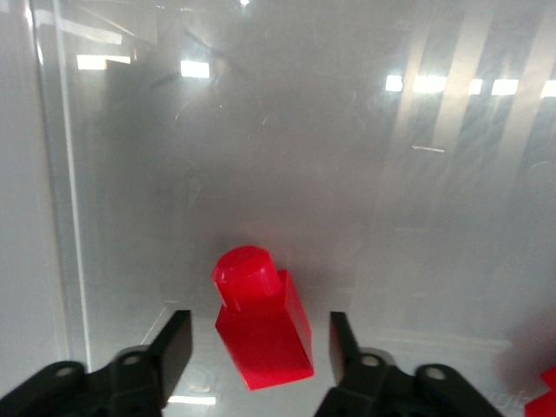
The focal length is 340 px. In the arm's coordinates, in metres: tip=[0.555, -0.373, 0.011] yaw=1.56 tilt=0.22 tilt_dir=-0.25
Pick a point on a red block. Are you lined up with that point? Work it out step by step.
Red block: at (261, 334)
Going straight down, the gripper lands at: (259, 339)
Error right in the image ~ 0.004 m
Error up in the image ~ 0.021 m
Image right, in the arm's axes = (cos(yaw), sin(yaw)) = (cos(1.56), sin(1.56)) = (0.011, 1.000)
Image up, in the arm's axes = (-sin(yaw), cos(yaw)) = (-1.000, 0.011)
Move = error right * image right + error up * image up = 0.004 * (0.011, 1.000) + 0.021 * (-1.000, 0.011) = (-0.021, 0.004) m
New position = tip + move = (0.555, -0.373) + (-0.021, 0.004) = (0.534, -0.369) m
Length of the move = sqrt((-0.021)**2 + 0.004**2) = 0.021 m
Lined up (within 0.02 m)? 0.021 >= 0.02, so no
